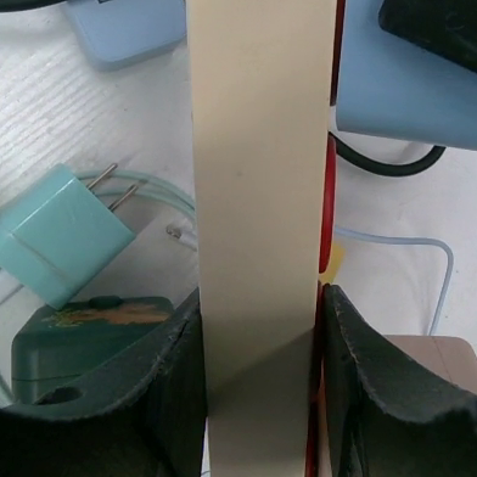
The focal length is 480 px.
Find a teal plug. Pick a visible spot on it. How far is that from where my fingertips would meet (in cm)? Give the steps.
Where the fingertips would meet: at (271, 291), depth ≈ 14.8 cm
Teal plug: at (51, 236), depth ≈ 17.8 cm
Ahead = object depth − fingertip depth = 17.8 − 14.8 = 3.0 cm
Right of the fingertips ≈ -8.4 cm
Down from the fingertips ≈ -1.6 cm
Total distance = √(ahead² + right² + down²) = √(3.0² + (-8.4)² + (-1.6)²) = 9.1 cm
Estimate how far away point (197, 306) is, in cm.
12.2
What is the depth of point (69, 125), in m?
0.205
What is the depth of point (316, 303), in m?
0.127
